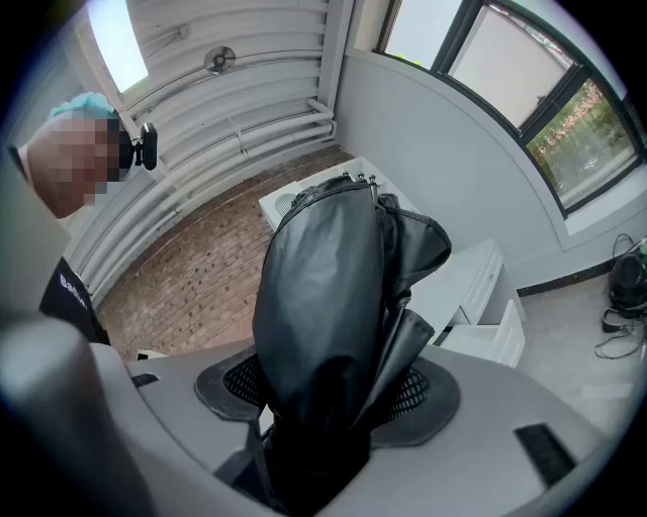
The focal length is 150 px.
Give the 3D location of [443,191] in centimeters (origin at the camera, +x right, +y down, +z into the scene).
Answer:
(102.2, -56.9, 105.8)

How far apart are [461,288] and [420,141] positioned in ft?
3.893

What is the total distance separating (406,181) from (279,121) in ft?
4.421

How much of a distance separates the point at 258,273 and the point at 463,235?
1.778m

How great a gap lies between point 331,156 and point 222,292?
1.826m

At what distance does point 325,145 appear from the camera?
5.645 ft

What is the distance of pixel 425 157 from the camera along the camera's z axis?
1021 millimetres

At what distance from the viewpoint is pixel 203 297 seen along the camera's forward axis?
975 millimetres

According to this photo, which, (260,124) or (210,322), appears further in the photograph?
(260,124)

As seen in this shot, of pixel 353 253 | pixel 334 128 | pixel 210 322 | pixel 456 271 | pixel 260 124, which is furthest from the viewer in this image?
pixel 334 128

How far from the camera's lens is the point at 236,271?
1.080 metres

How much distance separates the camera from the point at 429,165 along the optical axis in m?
1.033

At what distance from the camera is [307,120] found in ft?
3.928

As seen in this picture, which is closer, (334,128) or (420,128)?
(420,128)

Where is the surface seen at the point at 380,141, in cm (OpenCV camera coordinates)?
(56.6, -116.6, 127.1)

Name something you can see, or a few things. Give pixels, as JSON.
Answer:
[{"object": "umbrella", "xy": [325, 264]}, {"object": "desk", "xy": [475, 268]}]

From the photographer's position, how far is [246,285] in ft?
3.473

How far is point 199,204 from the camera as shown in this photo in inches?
47.11
